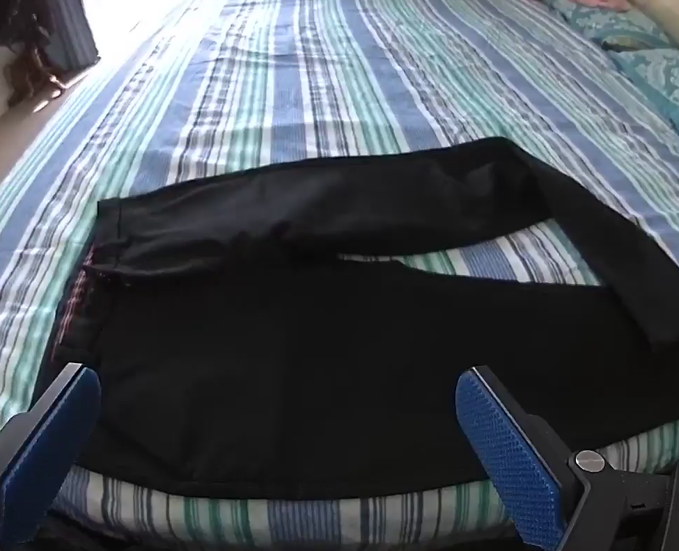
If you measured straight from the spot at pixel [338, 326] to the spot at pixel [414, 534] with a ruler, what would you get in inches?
Approx. 7.4 inches.
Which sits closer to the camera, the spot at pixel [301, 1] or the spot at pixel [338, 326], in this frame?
The spot at pixel [338, 326].
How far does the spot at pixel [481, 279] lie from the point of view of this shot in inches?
Approx. 16.2 inches.
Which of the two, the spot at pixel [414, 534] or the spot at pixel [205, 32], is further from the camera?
The spot at pixel [205, 32].
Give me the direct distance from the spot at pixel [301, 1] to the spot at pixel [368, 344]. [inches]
Approx. 50.9 inches.
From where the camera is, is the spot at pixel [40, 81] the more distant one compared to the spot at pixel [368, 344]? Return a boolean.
True
